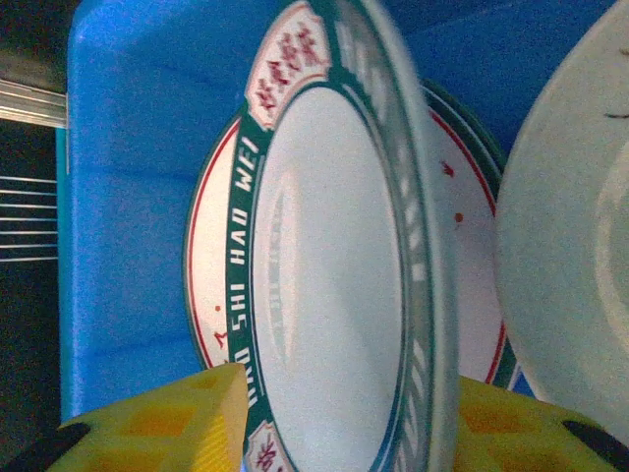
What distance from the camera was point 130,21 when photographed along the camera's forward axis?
0.161 meters

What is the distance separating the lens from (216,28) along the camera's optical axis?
16.1 cm

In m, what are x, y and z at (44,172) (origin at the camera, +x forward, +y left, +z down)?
(0.542, 0.386, -0.096)

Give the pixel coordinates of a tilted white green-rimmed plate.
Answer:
(334,296)

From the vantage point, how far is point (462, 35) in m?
0.148

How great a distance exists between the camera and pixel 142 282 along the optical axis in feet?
0.685

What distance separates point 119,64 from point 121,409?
6.87 inches

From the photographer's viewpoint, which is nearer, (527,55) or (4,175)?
(527,55)

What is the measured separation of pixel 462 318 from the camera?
130mm

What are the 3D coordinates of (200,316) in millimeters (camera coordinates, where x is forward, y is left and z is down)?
(216, 65, 43)

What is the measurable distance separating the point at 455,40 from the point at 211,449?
0.160m

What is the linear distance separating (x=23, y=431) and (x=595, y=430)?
69.4cm

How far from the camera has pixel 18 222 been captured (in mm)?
520

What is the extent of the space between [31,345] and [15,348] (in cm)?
1.9

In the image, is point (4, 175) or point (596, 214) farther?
point (4, 175)

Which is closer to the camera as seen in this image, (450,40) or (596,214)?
(596,214)

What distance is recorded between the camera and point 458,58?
5.89 inches

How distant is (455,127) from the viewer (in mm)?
124
